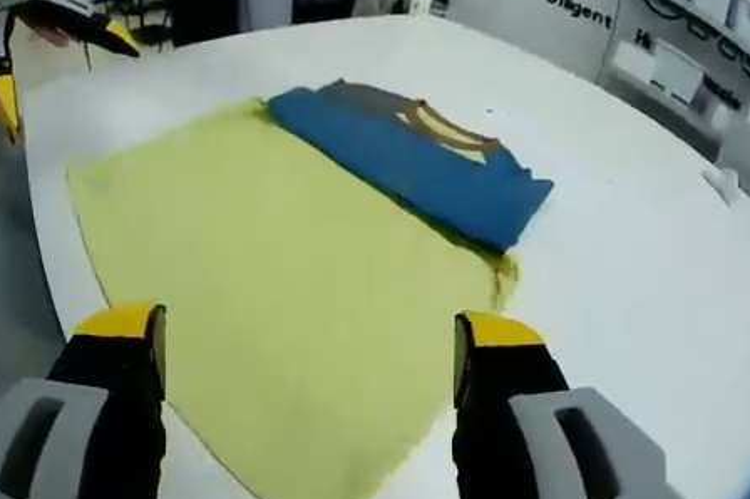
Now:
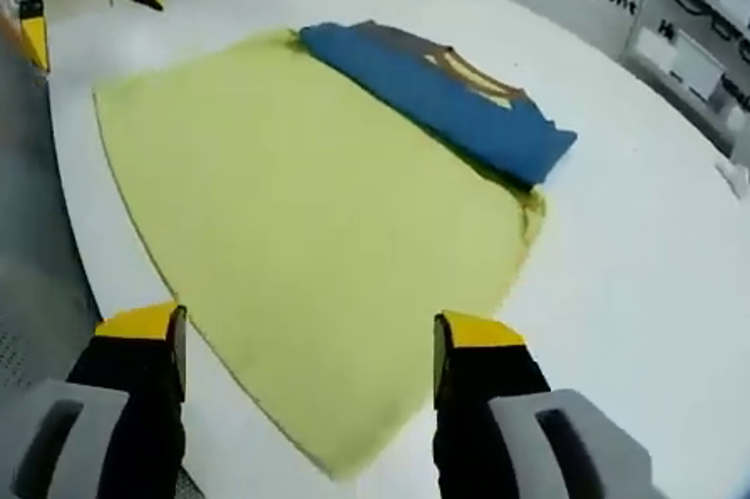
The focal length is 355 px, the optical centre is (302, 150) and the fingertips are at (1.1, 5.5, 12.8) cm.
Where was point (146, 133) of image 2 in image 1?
[119, 220]
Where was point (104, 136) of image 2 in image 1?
[80, 221]
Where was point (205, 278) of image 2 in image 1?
[180, 357]
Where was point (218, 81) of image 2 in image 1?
[188, 162]
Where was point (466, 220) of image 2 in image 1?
[435, 294]
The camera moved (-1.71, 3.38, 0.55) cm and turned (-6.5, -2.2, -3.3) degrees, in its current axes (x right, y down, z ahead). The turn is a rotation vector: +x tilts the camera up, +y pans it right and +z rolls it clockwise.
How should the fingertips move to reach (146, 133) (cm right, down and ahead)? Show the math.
Same point in image 1: (119, 220)
Lens distortion: too large to triangulate
Depth: about 26.9 cm
Right of the camera: about -12.7 cm
Down from the camera: about -1.4 cm
From the fingertips = (right, down, depth) - fingertips = (-12.7, -1.4, 26.9) - (1.1, 5.5, 12.8) = (-13.8, -6.9, 14.1) cm
Would the fingertips close on that exact spot? no
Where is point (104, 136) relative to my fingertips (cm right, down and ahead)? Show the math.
Same point in image 1: (80, 221)
Lens distortion: too large to triangulate
Depth: about 26.1 cm
Right of the camera: about -16.4 cm
Down from the camera: about -1.1 cm
From the fingertips = (right, down, depth) - fingertips = (-16.4, -1.1, 26.1) - (1.1, 5.5, 12.8) = (-17.5, -6.6, 13.3) cm
Would the fingertips close on that exact spot? no
